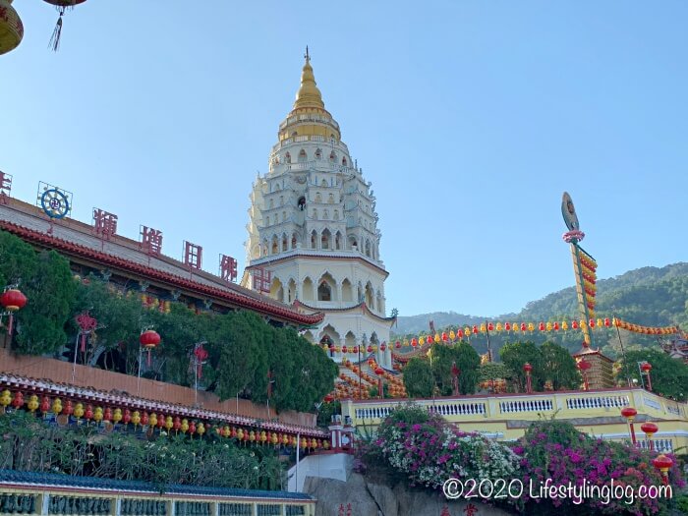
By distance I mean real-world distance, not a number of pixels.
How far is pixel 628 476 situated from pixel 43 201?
17.9 meters

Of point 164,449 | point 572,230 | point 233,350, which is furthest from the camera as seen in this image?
point 572,230

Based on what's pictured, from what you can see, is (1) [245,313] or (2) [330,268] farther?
(2) [330,268]

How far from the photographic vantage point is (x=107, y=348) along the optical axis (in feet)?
69.2

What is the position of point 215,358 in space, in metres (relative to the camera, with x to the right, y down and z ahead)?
(-3.92, 3.07, 23.75)

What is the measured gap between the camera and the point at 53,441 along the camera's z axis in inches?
642

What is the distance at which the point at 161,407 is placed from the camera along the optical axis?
2059 cm

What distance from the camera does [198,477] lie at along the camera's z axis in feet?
62.9

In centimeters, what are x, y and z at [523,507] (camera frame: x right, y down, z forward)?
(467, 650, 2022)

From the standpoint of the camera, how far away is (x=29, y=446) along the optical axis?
52.2 ft

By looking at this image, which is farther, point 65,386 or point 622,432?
point 622,432

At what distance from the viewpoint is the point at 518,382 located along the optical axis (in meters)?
31.9

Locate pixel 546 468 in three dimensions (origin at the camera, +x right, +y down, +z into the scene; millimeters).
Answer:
(5306, 5499, 20297)

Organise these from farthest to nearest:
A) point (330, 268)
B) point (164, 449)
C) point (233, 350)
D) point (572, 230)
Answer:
point (330, 268)
point (572, 230)
point (233, 350)
point (164, 449)

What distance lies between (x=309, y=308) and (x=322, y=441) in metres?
16.7

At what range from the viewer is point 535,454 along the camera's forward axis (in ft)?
68.1

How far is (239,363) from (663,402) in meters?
14.8

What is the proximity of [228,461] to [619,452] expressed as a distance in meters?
10.2

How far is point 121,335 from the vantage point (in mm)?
20469

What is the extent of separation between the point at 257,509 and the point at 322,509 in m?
3.29

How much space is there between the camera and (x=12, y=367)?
18.2 metres

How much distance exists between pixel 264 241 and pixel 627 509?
33.3 meters

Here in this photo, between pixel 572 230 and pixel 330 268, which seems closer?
pixel 572 230
